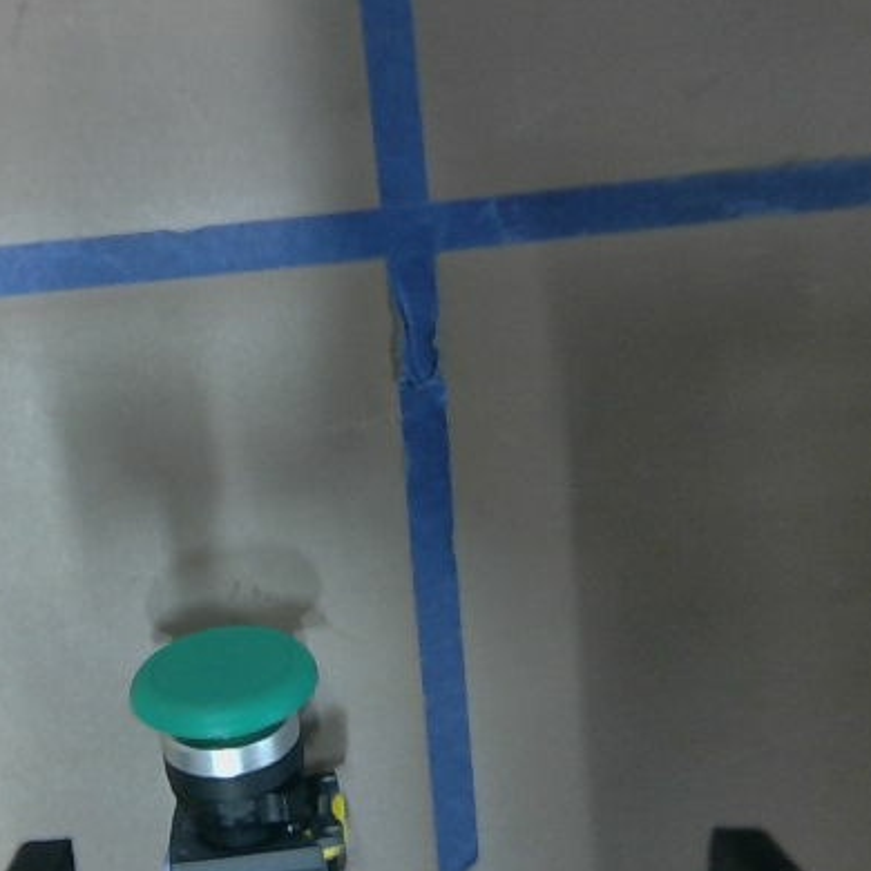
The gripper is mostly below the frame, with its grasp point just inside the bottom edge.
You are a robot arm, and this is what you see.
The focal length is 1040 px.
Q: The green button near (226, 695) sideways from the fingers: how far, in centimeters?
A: left by 2.8
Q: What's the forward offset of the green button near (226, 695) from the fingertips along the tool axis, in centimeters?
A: 4.5
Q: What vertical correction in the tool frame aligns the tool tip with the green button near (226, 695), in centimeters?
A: up by 1.1
